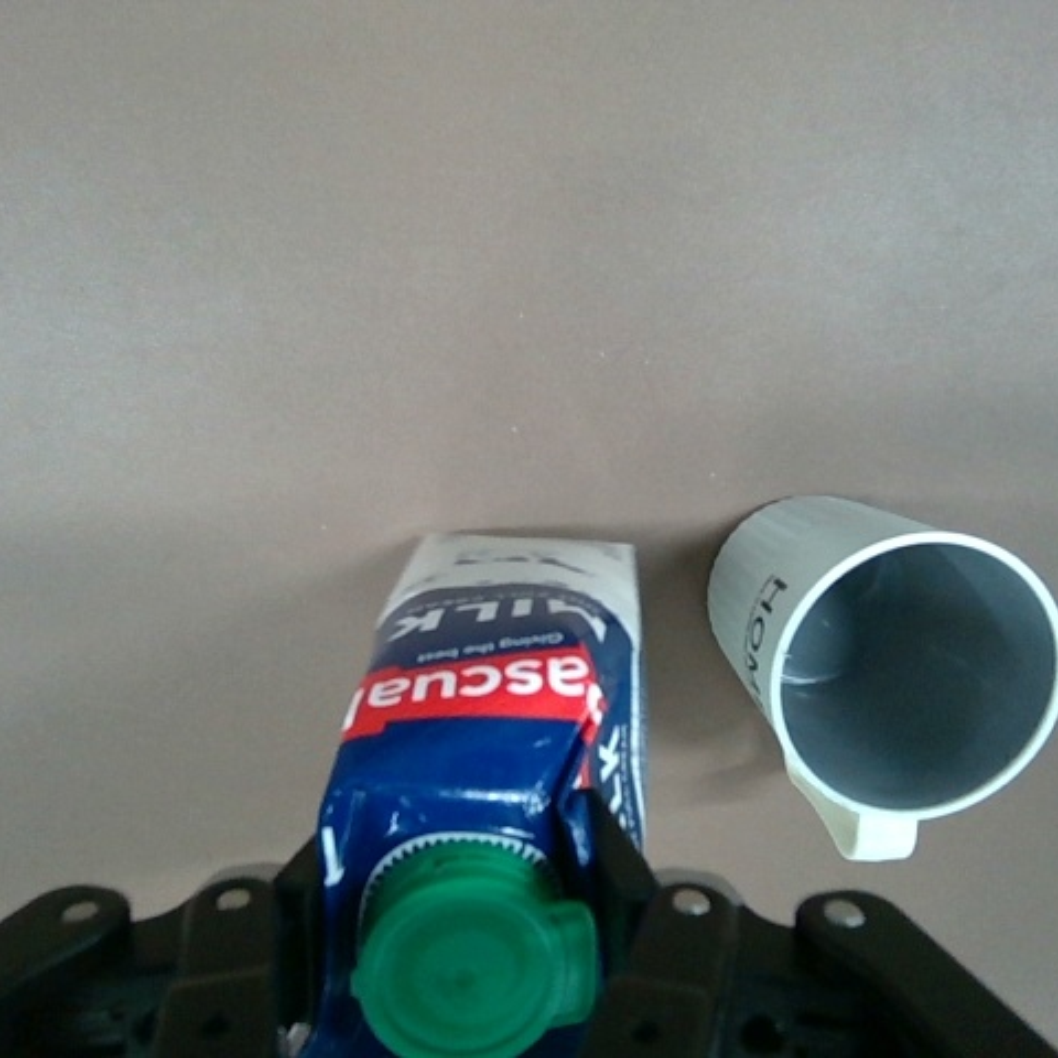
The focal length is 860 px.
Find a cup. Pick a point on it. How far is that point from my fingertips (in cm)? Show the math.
Where the fingertips would meet: pixel (477, 861), depth ≈ 16.4 cm
Cup: pixel (900, 649), depth ≈ 30.8 cm
Forward = object depth - fingertip depth = 30.8 - 16.4 = 14.4 cm
Right of the fingertips ≈ 14.4 cm
Down from the fingertips ≈ -2.2 cm
Distance = √(forward² + right² + down²) = √(14.4² + 14.4² + (-2.2)²) = 20.5 cm
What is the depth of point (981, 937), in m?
0.355
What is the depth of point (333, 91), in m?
0.292
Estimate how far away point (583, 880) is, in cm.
13.1
